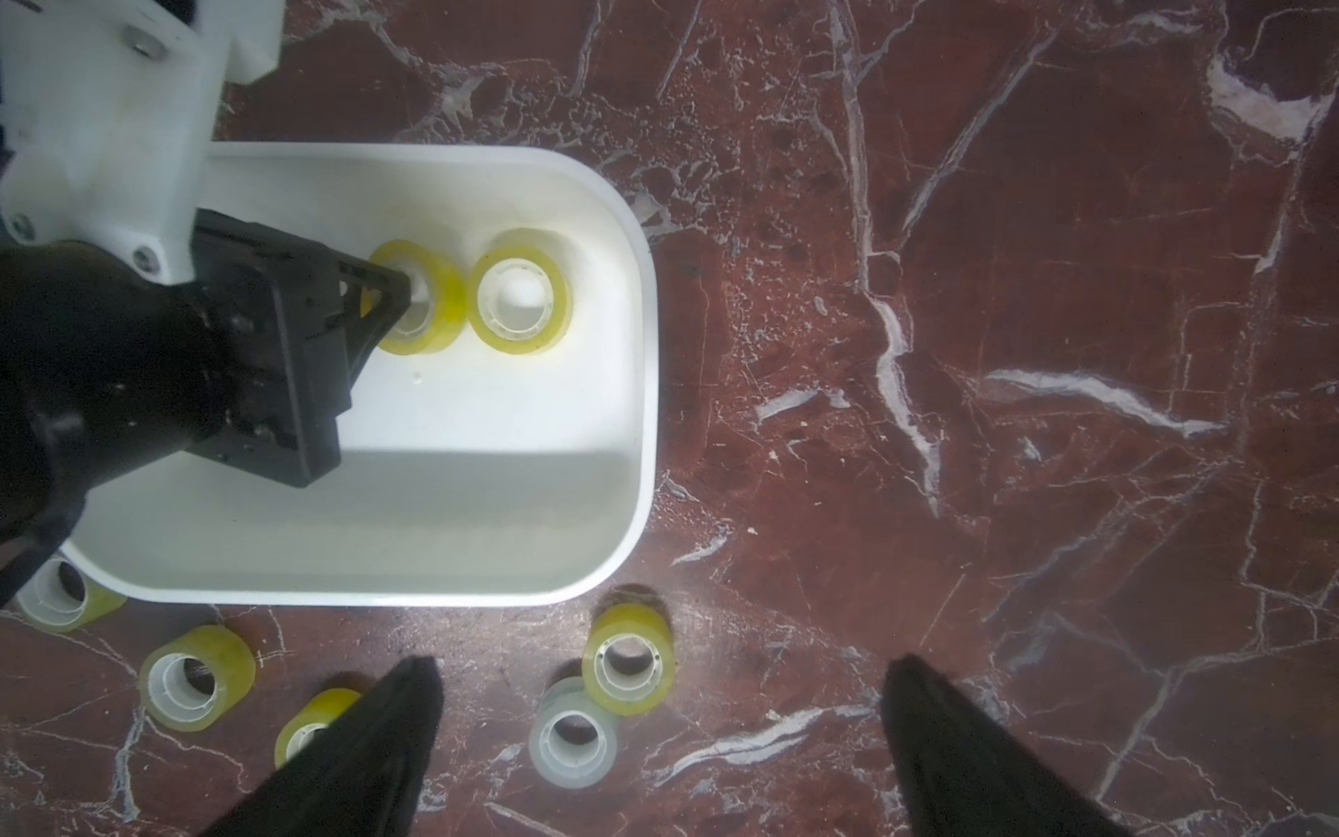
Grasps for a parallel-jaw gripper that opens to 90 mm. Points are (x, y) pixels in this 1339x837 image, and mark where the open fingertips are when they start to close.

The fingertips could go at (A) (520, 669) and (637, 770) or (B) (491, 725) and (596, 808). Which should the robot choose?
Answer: A

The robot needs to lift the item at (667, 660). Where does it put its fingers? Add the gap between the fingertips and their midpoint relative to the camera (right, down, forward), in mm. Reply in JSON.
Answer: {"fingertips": [[542, 655], [651, 737]], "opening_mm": 75, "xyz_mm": [-34, 146, 259]}

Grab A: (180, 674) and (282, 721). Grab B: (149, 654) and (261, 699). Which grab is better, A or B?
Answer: B

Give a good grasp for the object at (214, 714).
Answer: [[168, 618], [245, 721]]

